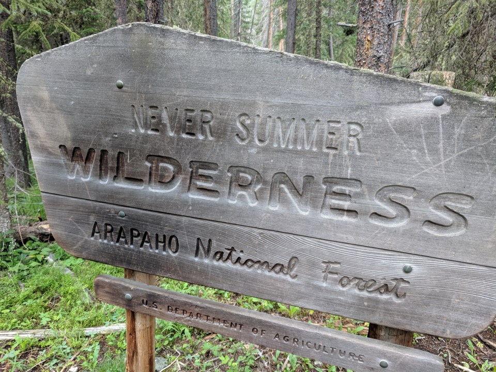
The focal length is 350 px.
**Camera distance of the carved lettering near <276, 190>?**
32.3 inches.

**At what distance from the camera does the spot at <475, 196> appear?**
28.6 inches.

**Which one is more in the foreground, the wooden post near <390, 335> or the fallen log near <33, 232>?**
The wooden post.

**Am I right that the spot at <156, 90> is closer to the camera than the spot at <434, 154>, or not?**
No.

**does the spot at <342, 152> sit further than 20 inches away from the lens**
Yes.

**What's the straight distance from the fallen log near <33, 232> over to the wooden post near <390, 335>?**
86.0 inches.

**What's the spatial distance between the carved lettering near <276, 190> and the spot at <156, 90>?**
15.0 inches.

